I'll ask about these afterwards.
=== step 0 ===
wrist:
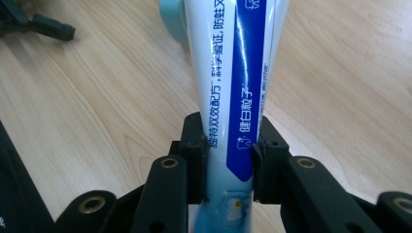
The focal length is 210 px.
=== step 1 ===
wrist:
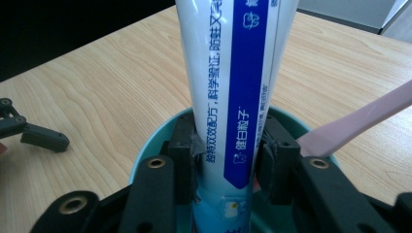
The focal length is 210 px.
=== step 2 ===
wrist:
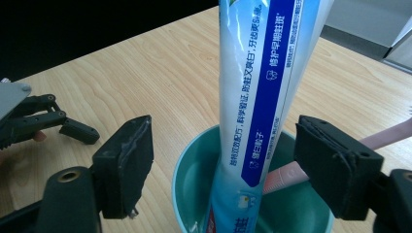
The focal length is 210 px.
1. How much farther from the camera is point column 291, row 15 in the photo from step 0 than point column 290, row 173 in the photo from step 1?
16.8cm.
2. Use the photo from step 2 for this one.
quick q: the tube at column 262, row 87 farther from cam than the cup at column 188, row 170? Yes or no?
No.
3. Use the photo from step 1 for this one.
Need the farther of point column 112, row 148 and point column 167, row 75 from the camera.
Point column 167, row 75.
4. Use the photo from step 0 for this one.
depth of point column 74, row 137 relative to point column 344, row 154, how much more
About 3.5cm.
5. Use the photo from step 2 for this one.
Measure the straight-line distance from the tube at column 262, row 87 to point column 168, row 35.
About 37.2cm.
